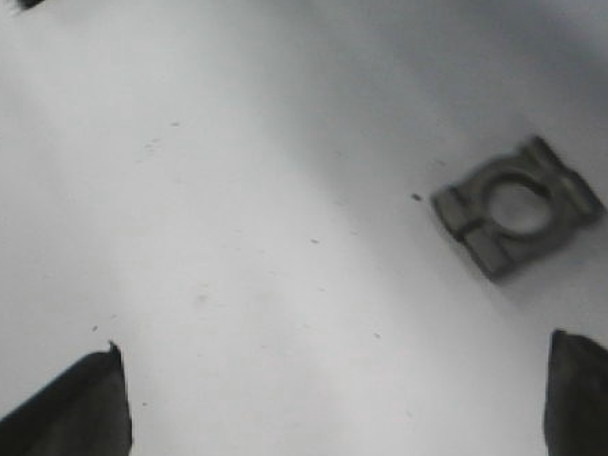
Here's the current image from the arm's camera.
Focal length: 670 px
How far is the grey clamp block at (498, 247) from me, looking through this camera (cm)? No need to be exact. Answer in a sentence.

In this image, the depth of the grey clamp block at (498, 247) is roughly 26 cm.

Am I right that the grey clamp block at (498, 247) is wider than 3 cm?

Yes.

